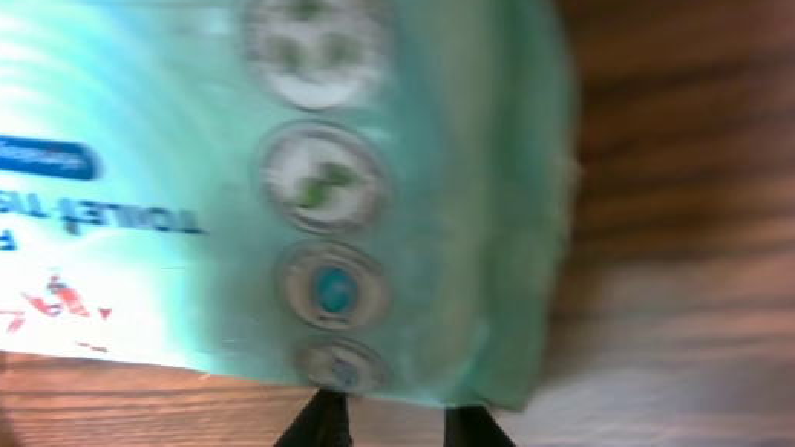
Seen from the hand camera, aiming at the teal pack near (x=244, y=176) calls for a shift up.
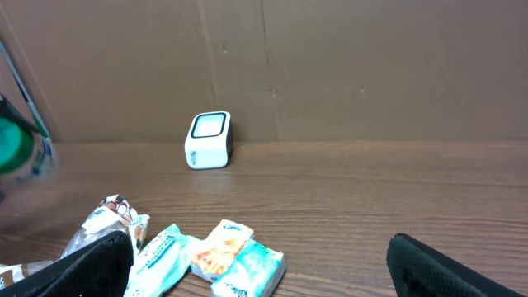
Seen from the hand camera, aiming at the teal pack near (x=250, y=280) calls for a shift down.
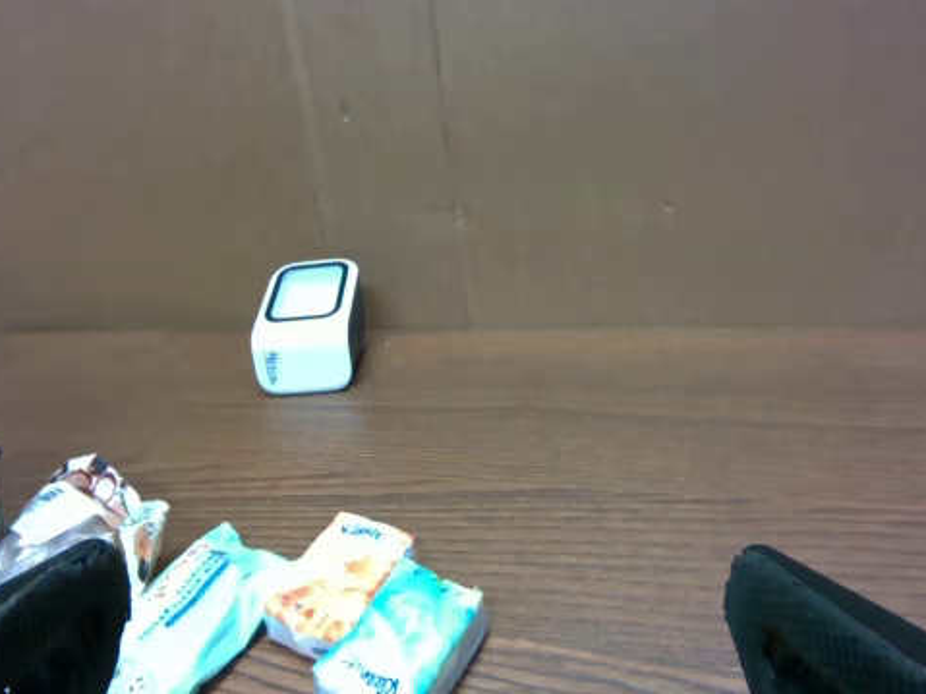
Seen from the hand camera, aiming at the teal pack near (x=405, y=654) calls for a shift down.
